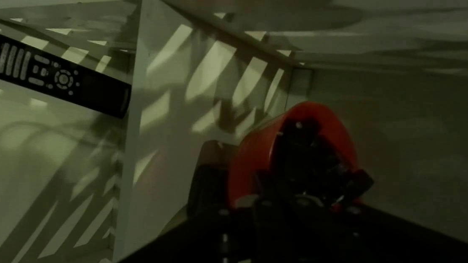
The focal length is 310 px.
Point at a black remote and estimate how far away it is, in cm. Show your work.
Location: (46, 75)
Edges: (39, 91), (52, 54)
Apparent span = sqrt((52 - 39)**2 + (91 - 54)**2) = 39 px
Actual span ~ 5.3 cm
Depth = focal length * actual span / apparent span = 310 * 5.3 / 39 = 42.1 cm
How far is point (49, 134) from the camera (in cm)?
46.1
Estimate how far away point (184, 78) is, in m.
0.217
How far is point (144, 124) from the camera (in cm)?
19.8
